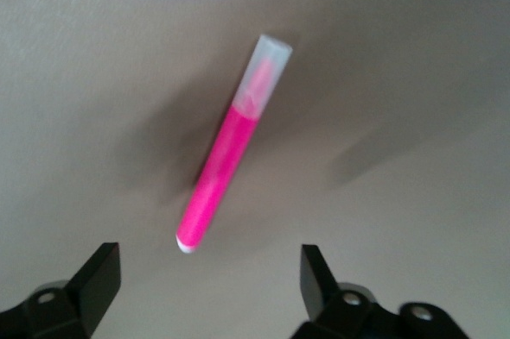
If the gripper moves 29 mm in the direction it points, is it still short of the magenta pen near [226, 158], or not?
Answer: no
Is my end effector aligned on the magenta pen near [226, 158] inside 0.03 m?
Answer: no
